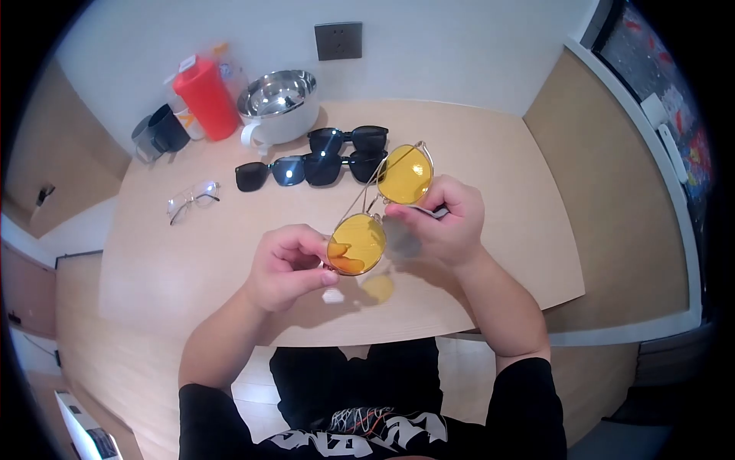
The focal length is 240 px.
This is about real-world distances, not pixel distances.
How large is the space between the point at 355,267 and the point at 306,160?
0.263 m

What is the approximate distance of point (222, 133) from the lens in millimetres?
423

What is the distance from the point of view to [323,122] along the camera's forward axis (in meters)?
0.433

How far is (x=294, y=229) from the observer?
210mm

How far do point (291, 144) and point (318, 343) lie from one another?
36.5 cm

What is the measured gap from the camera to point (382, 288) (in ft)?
1.119

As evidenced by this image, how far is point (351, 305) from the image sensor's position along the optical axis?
332 millimetres

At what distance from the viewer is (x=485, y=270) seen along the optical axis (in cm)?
25.3

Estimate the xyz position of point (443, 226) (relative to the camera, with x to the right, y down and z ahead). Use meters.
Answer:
(0.080, -0.018, 0.218)

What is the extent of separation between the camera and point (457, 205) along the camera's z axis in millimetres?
206

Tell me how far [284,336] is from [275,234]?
17.6cm

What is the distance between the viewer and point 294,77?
0.339 meters

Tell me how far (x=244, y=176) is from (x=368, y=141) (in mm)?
238

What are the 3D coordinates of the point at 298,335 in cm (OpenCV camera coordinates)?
(-9.0, 12.9, 31.3)

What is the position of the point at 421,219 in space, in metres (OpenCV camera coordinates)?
(0.056, -0.024, 0.214)

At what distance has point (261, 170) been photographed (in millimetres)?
388
